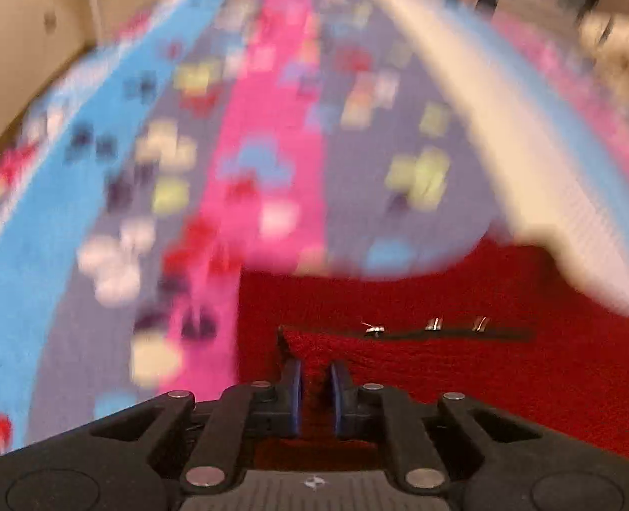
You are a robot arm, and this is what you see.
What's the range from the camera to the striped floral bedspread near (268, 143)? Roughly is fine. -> Approximately 38 centimetres.
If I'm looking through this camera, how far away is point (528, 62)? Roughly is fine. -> I'd say 75 centimetres.
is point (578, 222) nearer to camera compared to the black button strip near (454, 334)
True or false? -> false
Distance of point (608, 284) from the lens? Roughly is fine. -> 33 centimetres, roughly.
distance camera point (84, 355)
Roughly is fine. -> I'd estimate 22 centimetres.
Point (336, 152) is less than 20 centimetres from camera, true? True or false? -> false
